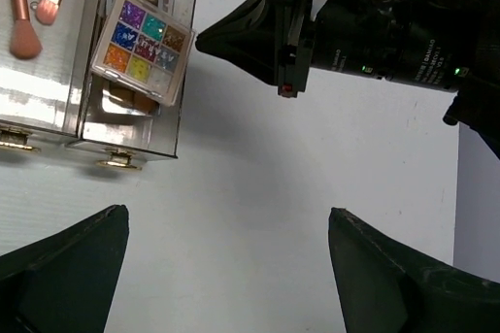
Question: Work out how far the multicolour palette seen at (143, 49) is from the organizer seen at (123, 136). Answer in centimetres. Tell me briefly.
Answer: Best guess: 8.0 cm.

Question: will need to grip the multicolour palette seen at (143, 49), how wide is it
Answer in centimetres. Tell me briefly.
Answer: I'd estimate 7.1 cm.

